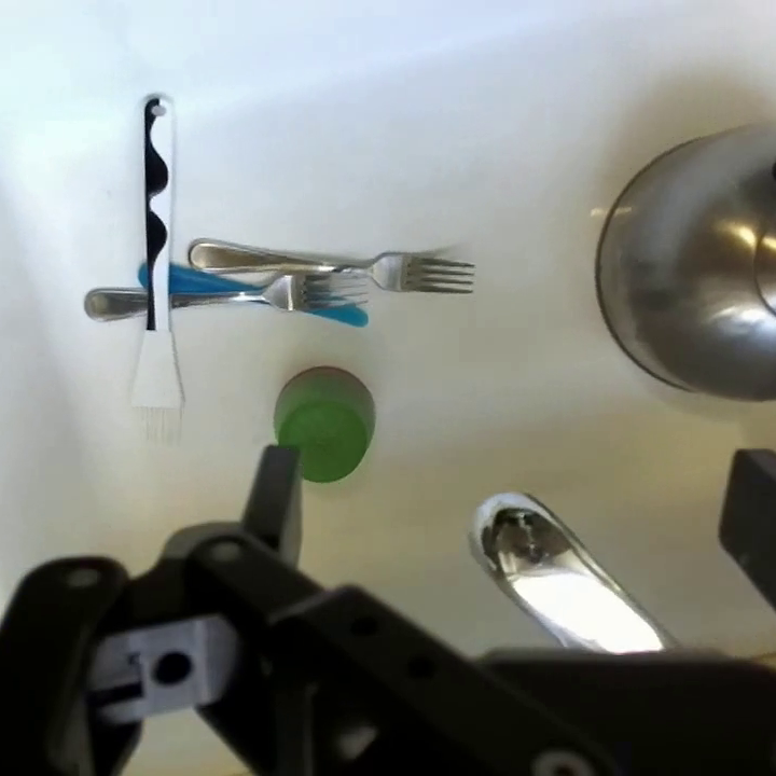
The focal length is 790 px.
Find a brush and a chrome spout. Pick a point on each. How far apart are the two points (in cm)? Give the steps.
Brush: pixel (157, 217), depth ~ 57.6 cm
Chrome spout: pixel (565, 576), depth ~ 24.7 cm
Offset in the image plane ~ 28.1 cm
Depth offset = 57.6 - 24.7 = 32.9 cm
Total distance = sqrt(offset in the image plane**2 + depth offset**2) = sqrt(28.1**2 + 32.9**2) = 43.3 cm
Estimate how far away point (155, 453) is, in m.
0.614
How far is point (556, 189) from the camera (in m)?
0.587
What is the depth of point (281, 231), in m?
0.591
